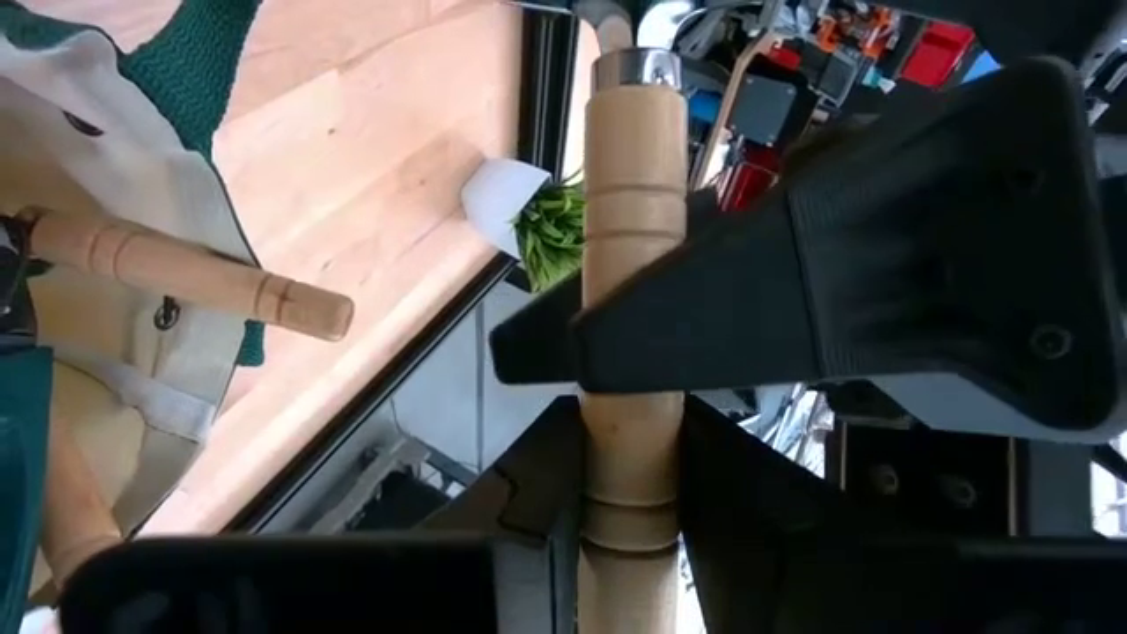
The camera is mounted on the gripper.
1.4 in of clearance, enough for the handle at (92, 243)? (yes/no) yes
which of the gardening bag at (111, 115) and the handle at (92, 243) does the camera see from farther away I think the handle.
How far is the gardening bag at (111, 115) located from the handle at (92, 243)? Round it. Just about 0.06 m.
